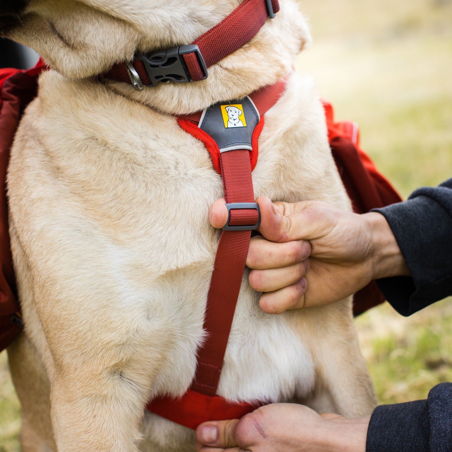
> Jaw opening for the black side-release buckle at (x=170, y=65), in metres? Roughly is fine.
Approx. 0.03 m
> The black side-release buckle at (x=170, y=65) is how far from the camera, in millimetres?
Approx. 560 mm
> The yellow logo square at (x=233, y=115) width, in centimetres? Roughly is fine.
Approx. 2 cm
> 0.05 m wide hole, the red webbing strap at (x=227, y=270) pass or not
Yes
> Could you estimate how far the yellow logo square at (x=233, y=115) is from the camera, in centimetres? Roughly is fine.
Approx. 58 cm
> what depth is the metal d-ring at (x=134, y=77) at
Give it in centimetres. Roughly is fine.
Approx. 57 cm
